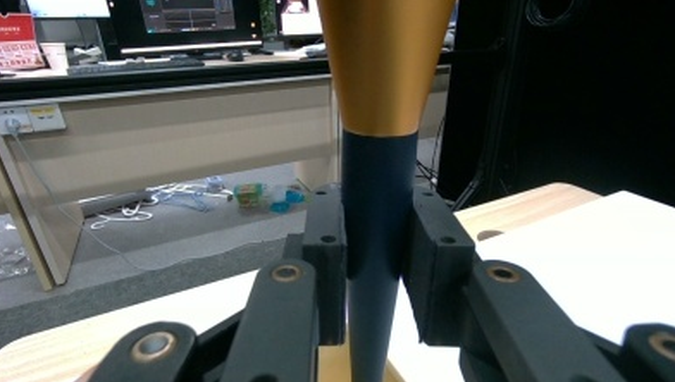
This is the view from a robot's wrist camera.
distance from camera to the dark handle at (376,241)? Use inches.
About 3.7 inches.
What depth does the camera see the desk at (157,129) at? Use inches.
About 52.4 inches.
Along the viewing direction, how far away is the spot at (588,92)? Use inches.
About 42.7 inches.
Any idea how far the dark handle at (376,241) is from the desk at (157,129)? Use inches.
About 55.9 inches.
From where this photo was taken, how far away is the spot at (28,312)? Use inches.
About 50.0 inches.
